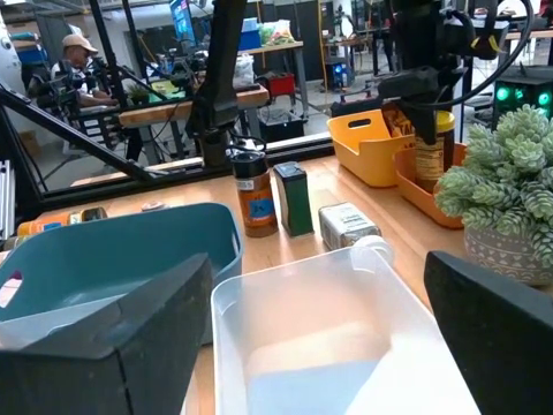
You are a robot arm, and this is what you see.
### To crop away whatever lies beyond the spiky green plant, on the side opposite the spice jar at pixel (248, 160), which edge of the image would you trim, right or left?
right

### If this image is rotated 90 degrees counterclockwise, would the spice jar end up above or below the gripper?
below

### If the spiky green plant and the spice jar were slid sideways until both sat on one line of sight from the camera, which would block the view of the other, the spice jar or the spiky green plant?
the spiky green plant

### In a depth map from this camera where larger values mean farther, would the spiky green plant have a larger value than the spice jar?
no

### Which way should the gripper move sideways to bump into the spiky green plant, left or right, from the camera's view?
right

